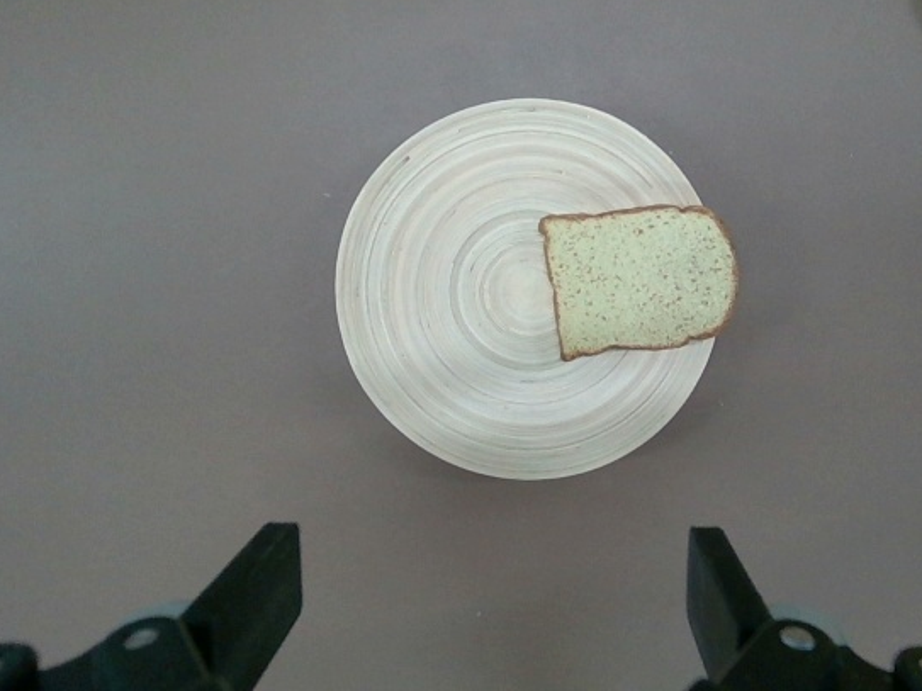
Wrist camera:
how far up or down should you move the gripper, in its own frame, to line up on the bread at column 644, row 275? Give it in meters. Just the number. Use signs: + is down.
-0.044

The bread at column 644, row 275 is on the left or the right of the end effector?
right

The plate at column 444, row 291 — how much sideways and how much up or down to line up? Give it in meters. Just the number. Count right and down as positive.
-0.067, -0.029

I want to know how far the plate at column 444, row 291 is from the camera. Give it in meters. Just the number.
0.538

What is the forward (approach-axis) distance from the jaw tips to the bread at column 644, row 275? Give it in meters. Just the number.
0.343

